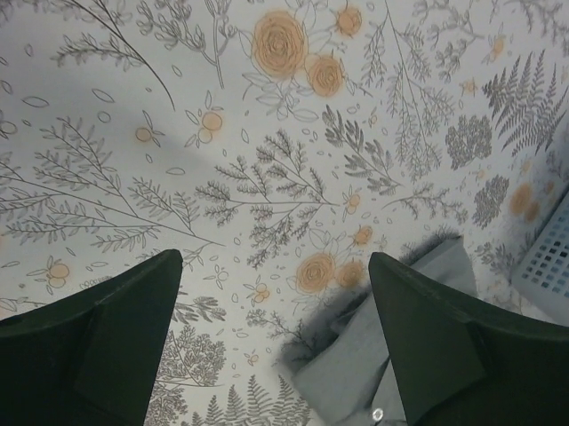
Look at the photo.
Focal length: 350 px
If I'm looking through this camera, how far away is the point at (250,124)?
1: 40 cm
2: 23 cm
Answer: 2
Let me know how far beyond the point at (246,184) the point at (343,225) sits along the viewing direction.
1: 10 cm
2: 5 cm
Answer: 2
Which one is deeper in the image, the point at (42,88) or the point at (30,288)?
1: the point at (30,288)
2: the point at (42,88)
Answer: 1
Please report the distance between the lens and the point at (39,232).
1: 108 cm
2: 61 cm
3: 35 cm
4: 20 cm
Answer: 4
